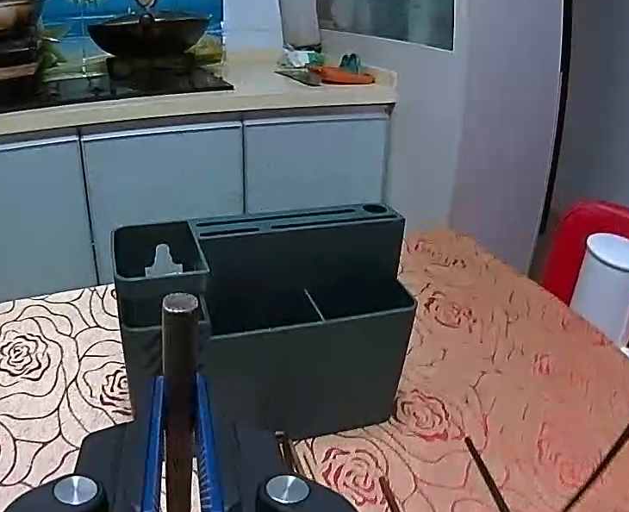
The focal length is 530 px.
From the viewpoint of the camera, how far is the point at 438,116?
113.6 centimetres

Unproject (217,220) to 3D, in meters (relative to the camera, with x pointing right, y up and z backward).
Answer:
(-0.068, 0.025, -0.370)

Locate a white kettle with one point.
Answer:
(620, 291)

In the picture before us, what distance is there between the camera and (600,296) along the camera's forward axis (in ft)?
2.742

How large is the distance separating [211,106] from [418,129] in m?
0.483

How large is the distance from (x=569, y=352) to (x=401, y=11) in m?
0.958

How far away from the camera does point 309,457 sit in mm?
391

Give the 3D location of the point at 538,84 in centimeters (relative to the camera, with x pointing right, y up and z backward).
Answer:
(53.3, 37.7, -110.3)

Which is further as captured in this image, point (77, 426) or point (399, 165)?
point (399, 165)

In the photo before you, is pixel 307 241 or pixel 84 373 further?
pixel 84 373

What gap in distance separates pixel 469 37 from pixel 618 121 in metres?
1.460

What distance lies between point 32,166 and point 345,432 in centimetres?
93.5

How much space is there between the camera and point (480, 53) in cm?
101.3

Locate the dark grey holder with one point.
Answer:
(286,323)

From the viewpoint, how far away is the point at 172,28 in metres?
1.168

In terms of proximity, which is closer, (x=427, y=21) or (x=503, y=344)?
(x=503, y=344)

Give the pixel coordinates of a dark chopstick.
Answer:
(179,462)

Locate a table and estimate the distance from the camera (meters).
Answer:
[560, 420], 0.441 meters

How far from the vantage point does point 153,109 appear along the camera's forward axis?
3.548 feet

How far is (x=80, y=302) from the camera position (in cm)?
55.3

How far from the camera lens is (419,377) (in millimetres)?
488
